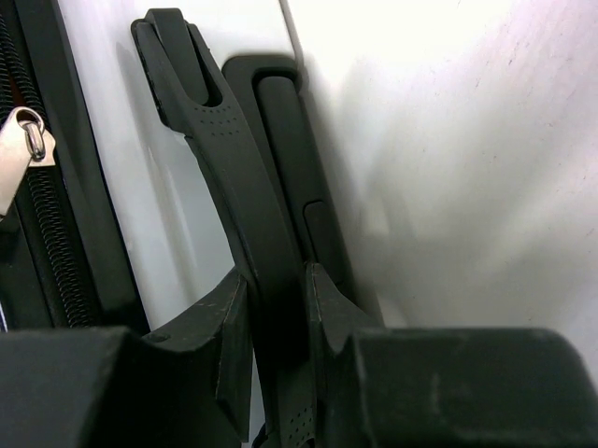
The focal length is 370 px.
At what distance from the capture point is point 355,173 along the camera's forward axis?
6.65 inches

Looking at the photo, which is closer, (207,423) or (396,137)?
(207,423)

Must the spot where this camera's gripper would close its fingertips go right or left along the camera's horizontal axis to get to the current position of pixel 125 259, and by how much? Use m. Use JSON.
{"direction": "left", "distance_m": 0.059}

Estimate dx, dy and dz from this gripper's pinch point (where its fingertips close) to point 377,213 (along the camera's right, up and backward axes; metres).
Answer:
(0.040, 0.023, -0.013)

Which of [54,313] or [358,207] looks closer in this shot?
[54,313]

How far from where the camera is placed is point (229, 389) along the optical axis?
3.40 inches

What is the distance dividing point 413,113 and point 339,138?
47mm

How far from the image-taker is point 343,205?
18.2cm

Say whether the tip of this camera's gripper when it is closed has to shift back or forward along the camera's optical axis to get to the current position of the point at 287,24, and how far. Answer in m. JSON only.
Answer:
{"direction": "forward", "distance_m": 0.039}

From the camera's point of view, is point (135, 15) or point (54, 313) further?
point (135, 15)

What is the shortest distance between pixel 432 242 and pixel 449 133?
0.041 meters

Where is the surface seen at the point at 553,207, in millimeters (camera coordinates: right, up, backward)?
(68, 5, -98)

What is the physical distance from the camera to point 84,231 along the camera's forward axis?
0.128 meters

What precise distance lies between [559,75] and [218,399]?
0.110m

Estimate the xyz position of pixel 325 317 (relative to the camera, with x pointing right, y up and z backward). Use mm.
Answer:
(6, -22, -87)

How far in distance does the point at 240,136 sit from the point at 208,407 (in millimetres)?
93

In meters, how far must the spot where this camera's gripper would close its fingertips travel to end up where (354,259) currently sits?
0.049

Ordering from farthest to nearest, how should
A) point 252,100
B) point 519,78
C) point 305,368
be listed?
point 252,100
point 305,368
point 519,78

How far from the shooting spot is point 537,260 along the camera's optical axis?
10.5cm

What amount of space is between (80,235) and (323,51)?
129 mm

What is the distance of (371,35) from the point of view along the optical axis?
14.0cm

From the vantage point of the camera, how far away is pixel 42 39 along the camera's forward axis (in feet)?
0.441

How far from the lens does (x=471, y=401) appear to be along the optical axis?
0.030 meters

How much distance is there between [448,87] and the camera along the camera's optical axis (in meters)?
0.117

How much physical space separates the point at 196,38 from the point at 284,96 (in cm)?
4.8

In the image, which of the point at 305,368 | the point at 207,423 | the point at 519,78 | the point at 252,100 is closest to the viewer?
the point at 207,423

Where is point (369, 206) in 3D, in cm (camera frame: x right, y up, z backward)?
(3.0, 0.8, -16.6)
